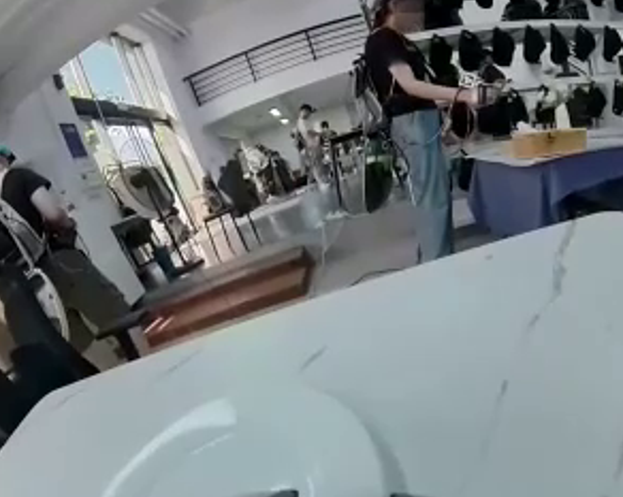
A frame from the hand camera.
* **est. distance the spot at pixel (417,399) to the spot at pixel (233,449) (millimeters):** 99
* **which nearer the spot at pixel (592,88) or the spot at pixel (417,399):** spot at pixel (417,399)
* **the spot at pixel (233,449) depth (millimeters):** 144
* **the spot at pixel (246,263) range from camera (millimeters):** 2820
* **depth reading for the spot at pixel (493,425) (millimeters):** 105
